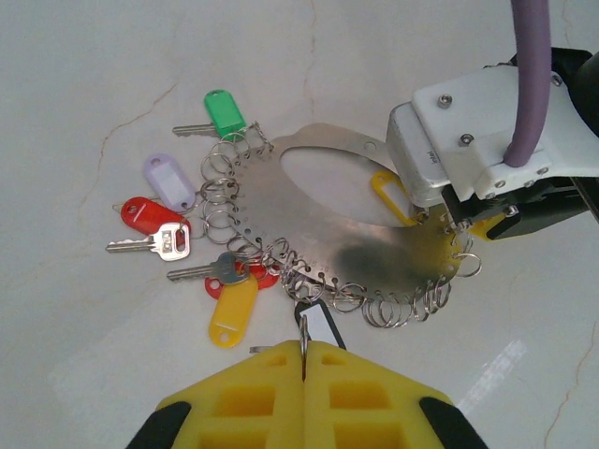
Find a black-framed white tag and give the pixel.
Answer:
(322, 325)

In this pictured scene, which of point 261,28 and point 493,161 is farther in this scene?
point 261,28

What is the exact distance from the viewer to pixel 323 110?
0.968 feet

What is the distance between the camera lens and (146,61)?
29.1 centimetres

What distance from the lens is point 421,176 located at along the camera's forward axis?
14.2cm

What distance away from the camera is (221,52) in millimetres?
303

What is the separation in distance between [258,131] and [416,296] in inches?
6.52

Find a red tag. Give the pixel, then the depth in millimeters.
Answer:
(140, 213), 242 millimeters

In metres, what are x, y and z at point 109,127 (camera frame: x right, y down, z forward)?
(-0.140, -0.071, 0.268)

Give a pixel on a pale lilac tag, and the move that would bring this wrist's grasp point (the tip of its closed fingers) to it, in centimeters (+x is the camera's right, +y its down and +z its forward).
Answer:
(168, 179), offset (-9.4, -6.6, 16.5)

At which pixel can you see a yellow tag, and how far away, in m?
[234,310], 0.228 m

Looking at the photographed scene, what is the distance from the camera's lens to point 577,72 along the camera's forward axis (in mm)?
159

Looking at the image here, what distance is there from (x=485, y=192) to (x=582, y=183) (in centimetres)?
5.1

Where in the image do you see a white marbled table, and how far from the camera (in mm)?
(84, 65), 284 mm

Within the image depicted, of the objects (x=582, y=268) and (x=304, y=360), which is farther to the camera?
(x=582, y=268)

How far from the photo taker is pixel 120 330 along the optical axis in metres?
0.222

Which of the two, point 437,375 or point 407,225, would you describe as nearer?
point 437,375

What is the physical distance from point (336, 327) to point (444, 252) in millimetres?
95

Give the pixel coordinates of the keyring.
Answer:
[349, 297]

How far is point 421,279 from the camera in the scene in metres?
0.253

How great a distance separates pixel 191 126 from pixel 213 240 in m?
0.093

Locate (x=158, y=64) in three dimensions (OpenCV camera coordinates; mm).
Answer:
(-113, -128, 292)

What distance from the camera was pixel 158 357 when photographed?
22.0 centimetres
